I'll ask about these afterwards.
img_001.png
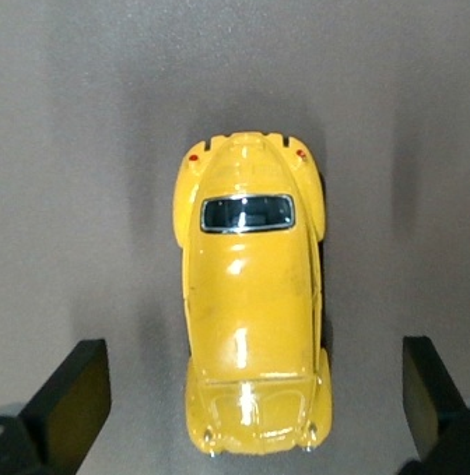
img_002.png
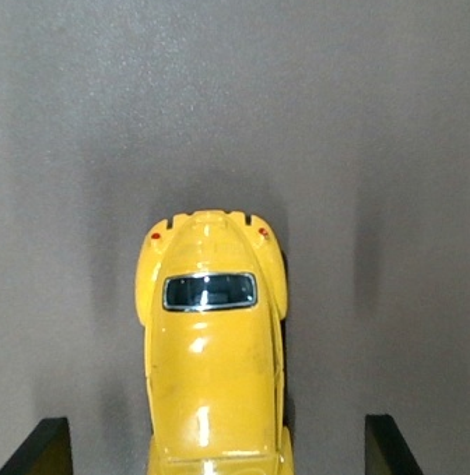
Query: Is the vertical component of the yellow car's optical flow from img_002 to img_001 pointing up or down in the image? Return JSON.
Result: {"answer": "up"}
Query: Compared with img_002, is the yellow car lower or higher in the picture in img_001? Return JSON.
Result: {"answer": "higher"}
